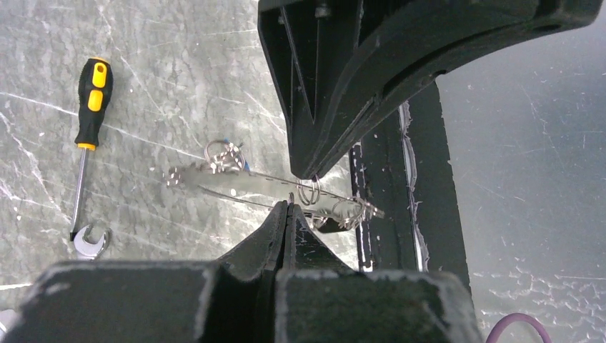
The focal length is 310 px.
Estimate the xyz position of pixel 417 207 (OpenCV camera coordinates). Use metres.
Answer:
(0.131, 0.039, 0.350)

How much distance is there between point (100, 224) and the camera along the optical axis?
329 mm

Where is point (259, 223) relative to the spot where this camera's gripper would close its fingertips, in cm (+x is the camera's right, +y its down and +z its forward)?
(-4.1, 3.7, 19.1)

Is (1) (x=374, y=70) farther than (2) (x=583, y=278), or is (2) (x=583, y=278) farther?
(2) (x=583, y=278)

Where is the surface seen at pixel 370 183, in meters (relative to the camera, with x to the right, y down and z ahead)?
(0.079, 0.011, 0.356)

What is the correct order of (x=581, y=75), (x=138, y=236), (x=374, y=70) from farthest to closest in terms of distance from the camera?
(x=581, y=75), (x=138, y=236), (x=374, y=70)

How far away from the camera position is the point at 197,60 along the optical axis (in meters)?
0.373

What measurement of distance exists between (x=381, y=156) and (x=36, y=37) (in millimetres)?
436

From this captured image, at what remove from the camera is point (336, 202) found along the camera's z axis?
0.343m

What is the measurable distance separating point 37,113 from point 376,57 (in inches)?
16.56

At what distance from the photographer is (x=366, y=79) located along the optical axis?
93 mm

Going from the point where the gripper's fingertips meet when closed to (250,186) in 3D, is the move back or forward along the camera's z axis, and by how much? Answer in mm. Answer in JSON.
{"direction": "forward", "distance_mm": 195}

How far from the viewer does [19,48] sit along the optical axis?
0.362 m

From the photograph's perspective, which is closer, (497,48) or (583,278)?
(497,48)

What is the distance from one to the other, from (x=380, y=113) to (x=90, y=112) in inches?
13.29

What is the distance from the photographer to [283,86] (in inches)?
5.55

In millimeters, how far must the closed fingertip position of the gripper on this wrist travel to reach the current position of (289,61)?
68

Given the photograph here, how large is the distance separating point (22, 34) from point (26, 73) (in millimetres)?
52

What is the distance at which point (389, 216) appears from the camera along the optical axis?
0.349 meters

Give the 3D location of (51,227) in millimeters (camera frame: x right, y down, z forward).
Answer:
(-268, 58, 326)

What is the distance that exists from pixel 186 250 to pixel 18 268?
0.170m

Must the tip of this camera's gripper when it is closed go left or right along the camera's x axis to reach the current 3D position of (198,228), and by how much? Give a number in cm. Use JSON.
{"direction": "left", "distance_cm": 10.7}

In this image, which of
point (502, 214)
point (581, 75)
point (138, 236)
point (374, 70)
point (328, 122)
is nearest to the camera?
point (374, 70)

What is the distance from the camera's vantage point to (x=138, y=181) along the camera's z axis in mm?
341

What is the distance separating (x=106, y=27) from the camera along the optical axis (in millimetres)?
374

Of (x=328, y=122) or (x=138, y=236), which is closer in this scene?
(x=328, y=122)

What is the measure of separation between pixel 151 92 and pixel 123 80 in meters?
0.038
